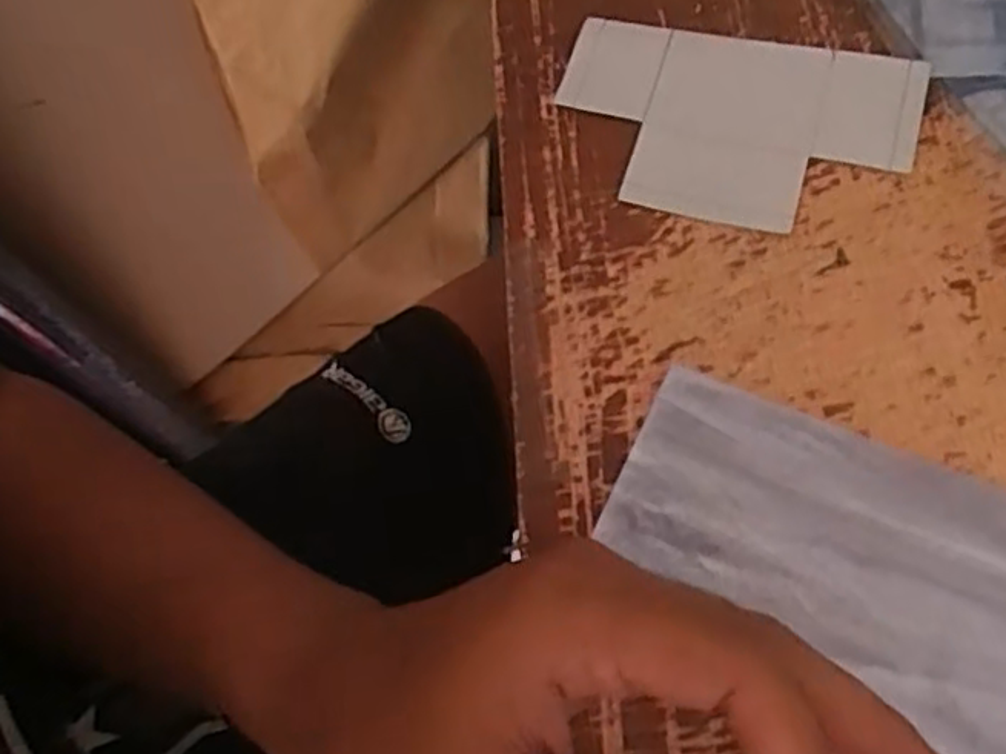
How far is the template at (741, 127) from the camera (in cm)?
42.5
